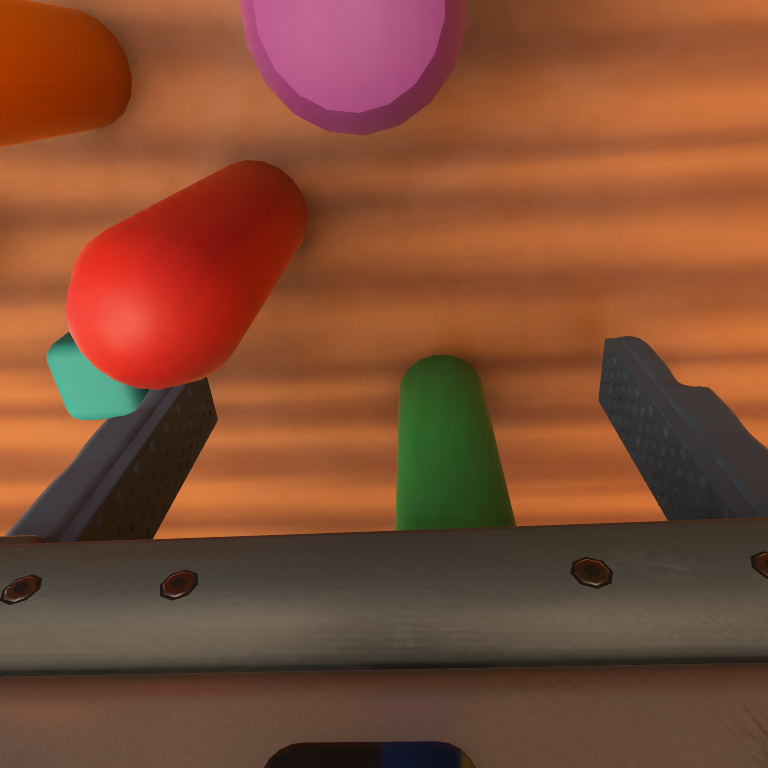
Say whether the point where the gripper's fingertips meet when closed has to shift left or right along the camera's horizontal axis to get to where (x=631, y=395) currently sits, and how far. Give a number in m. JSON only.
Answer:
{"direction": "right", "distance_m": 0.054}

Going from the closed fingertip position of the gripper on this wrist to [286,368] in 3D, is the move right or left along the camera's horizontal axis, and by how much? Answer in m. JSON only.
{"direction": "left", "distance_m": 0.037}

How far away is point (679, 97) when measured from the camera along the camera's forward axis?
0.485ft

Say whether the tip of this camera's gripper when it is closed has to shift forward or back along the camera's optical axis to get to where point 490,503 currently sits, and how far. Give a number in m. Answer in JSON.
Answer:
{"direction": "back", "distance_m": 0.040}

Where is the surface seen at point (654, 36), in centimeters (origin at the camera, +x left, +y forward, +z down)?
(-6.7, 14.2, -8.6)

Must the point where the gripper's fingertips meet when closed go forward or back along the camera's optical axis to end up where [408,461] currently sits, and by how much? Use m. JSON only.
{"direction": "back", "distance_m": 0.020}

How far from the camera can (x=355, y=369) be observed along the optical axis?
189mm

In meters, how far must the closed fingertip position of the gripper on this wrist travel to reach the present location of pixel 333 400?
0.039

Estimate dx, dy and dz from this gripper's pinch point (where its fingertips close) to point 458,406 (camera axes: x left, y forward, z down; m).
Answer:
(-0.015, -0.007, 0.007)

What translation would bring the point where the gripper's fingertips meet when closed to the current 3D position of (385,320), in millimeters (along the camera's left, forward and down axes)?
(5, 17, -19)

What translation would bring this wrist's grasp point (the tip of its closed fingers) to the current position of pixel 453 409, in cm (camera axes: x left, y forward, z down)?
(-1.4, -0.8, 0.8)

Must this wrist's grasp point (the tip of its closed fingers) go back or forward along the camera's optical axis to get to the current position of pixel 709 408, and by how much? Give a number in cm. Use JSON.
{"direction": "back", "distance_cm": 4.5}

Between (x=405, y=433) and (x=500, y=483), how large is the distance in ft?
0.107

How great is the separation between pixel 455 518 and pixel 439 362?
0.236 ft

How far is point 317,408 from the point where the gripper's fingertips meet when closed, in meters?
0.045

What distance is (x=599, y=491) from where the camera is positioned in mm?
210

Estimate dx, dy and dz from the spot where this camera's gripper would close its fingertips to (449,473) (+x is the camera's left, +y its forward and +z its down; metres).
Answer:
(-0.010, -0.033, 0.021)

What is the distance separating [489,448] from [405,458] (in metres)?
0.022

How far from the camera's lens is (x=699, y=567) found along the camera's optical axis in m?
0.067

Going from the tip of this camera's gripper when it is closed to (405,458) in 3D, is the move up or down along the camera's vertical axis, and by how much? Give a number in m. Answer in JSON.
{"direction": "down", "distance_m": 0.020}
